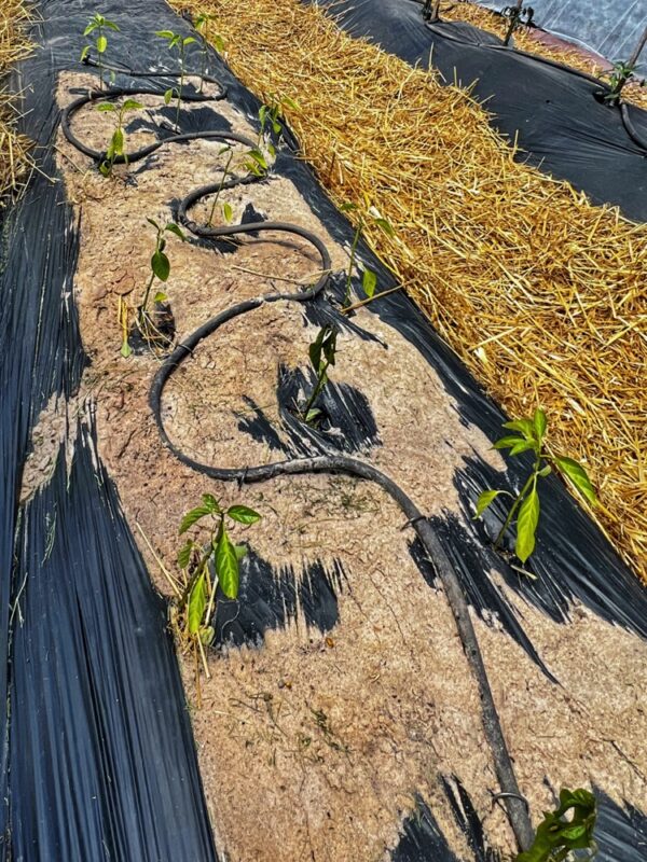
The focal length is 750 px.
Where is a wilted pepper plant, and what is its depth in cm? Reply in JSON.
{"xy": [208, 565], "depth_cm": 88.3}
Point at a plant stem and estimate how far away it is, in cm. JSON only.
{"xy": [353, 261], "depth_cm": 135.8}
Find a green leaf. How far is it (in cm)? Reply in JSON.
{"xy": [226, 566], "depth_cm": 76.0}
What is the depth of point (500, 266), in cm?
154.5
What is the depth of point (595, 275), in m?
1.52
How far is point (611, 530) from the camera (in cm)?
113.3
